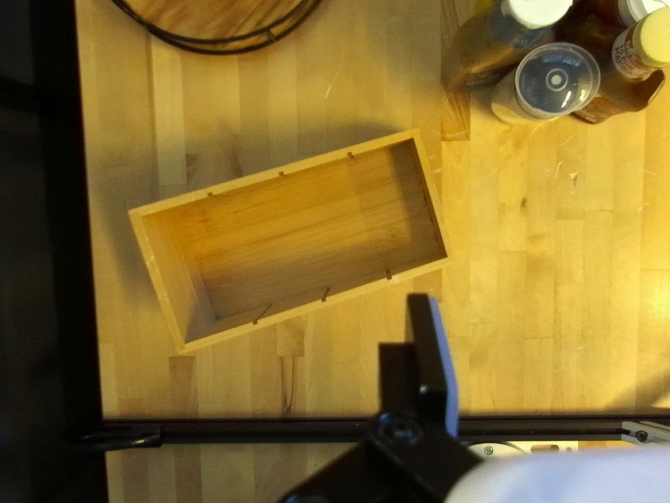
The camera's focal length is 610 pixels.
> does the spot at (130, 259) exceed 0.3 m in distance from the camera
yes
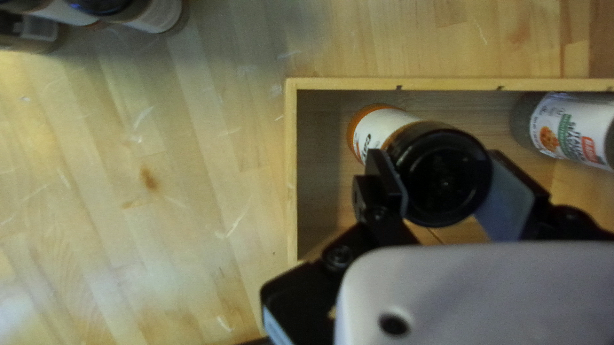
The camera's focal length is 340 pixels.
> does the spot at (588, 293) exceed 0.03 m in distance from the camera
yes
